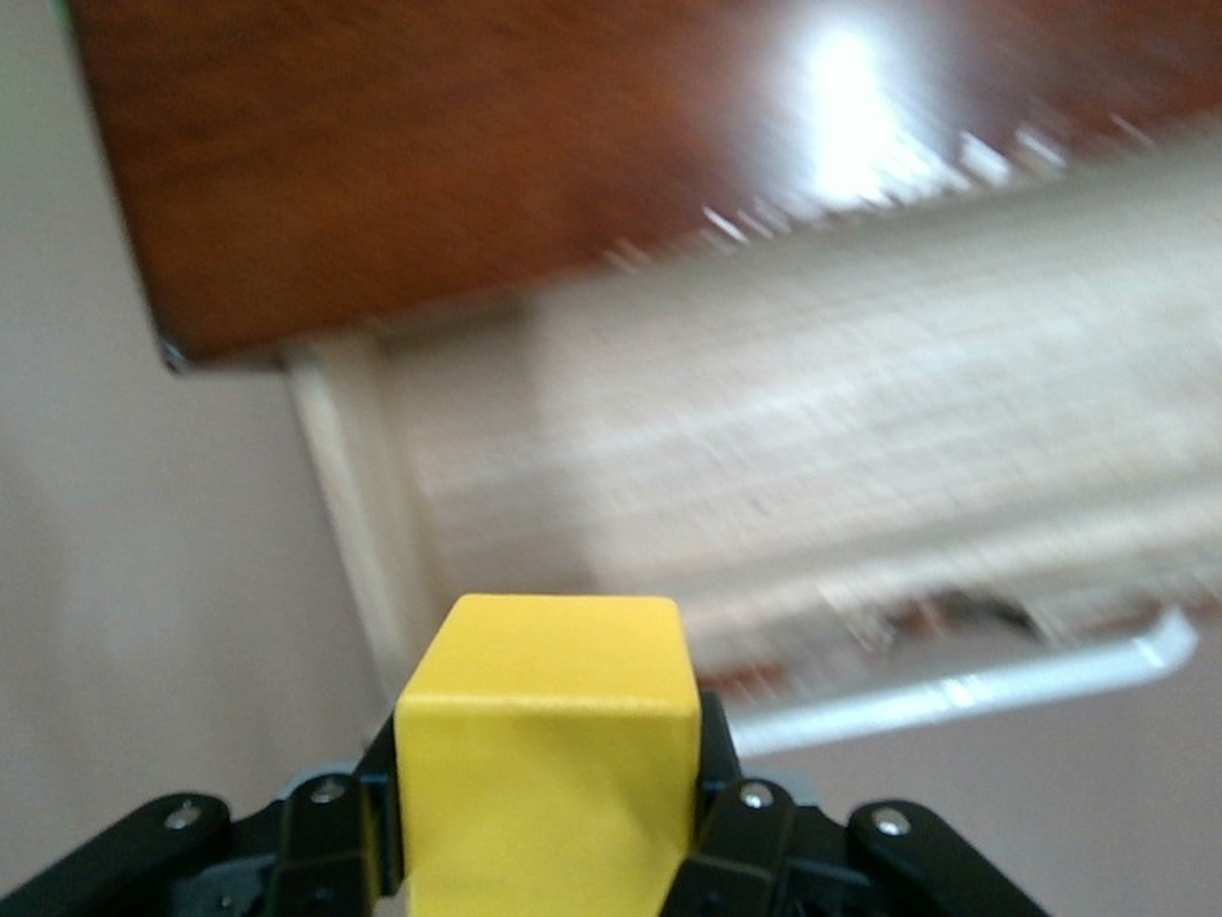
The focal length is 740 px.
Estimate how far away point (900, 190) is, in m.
0.157
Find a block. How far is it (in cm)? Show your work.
Location: (548, 711)
Edges: (400, 756), (697, 756)
Span in the image = 697 − 400 = 297 px
Physical span ≈ 4.8 cm
Distance = focal length × physical span ÷ span in the image = 740 × 4.8 ÷ 297 = 12.0 cm
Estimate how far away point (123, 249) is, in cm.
30.1
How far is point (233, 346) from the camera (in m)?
0.173
